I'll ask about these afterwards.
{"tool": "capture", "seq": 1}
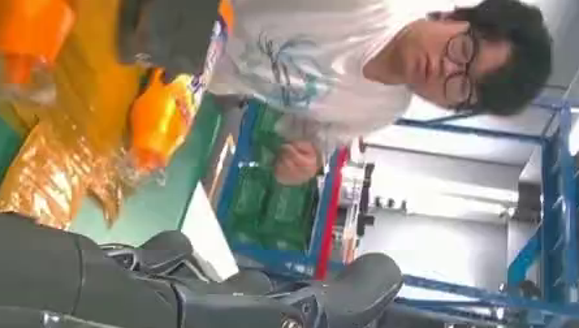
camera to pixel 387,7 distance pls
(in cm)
96.0
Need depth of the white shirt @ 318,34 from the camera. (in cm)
99.4
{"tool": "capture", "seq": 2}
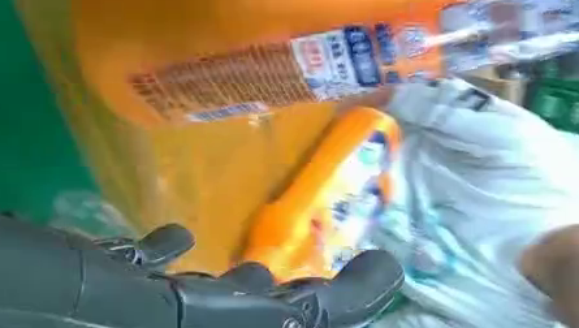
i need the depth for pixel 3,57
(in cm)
29.5
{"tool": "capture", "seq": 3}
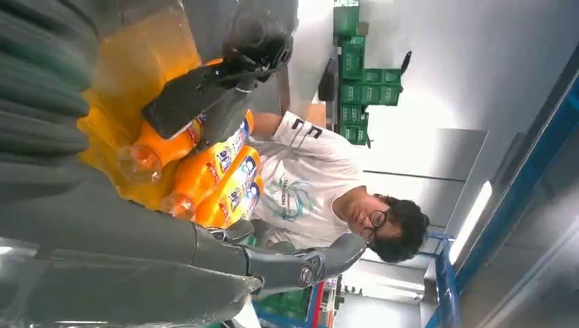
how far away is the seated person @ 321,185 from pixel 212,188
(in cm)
52.8
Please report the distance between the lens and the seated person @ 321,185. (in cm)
101.6
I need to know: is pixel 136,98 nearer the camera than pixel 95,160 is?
no
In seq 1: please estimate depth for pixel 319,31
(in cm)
99.1
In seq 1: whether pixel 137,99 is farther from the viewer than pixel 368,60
no
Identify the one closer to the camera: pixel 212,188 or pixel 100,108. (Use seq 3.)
pixel 100,108
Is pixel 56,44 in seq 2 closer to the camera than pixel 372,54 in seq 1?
yes
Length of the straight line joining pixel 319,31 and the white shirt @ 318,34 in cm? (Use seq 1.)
0.5
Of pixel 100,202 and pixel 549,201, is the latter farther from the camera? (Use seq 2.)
yes
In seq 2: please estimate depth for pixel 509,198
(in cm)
91.8
